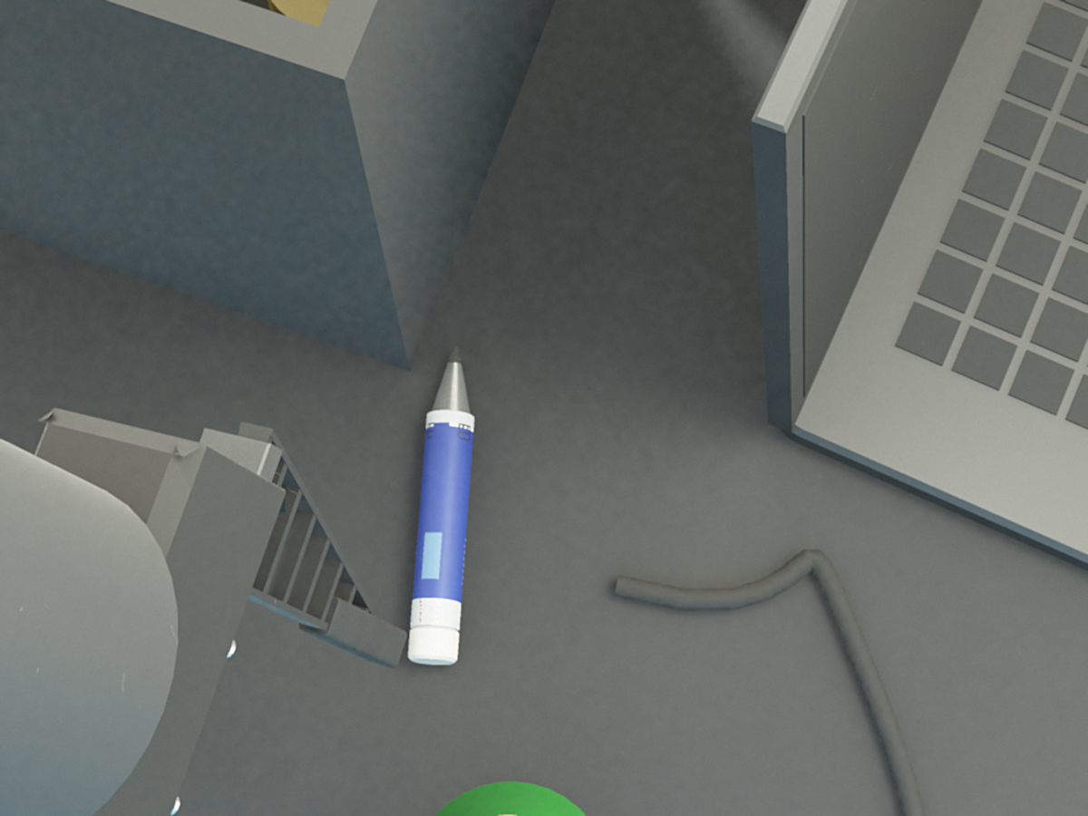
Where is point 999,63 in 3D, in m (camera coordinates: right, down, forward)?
(0.149, -0.112, 0.652)

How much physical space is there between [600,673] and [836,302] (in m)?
0.13

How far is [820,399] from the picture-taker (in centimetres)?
62.2

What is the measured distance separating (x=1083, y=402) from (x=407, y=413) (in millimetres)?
211

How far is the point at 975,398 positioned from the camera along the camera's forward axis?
0.62 m

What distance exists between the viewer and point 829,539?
0.62 meters

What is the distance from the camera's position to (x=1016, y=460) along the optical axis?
0.62 m

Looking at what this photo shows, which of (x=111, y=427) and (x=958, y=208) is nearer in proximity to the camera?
(x=111, y=427)

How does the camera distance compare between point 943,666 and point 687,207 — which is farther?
point 687,207

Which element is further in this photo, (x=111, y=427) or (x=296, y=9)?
(x=296, y=9)

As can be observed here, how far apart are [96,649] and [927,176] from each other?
0.37 m

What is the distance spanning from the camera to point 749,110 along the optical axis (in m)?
0.66

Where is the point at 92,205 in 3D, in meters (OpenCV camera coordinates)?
(-0.132, -0.059, 0.584)

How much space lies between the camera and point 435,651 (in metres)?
0.60

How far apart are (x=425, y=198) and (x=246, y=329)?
10.6cm

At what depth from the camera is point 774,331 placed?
542mm

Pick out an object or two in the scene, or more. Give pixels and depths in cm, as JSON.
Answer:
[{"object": "marker", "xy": [442, 522], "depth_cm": 60.8}]

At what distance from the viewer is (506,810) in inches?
19.64
